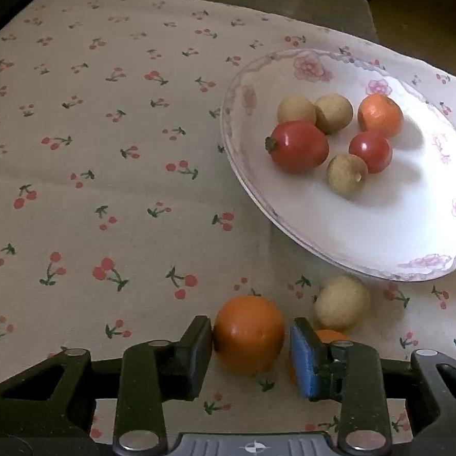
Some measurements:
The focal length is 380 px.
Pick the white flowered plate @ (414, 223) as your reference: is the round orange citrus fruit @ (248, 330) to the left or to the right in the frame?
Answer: left
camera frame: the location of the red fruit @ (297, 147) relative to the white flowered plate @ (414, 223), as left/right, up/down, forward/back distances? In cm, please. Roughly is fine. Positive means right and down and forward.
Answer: (-8, -4, -2)
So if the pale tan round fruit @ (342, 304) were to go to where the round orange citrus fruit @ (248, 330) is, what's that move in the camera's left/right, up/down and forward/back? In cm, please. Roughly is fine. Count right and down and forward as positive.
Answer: (-5, 0, -4)
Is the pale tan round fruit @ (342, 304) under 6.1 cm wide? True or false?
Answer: True
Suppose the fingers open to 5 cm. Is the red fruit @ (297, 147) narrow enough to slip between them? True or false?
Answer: True
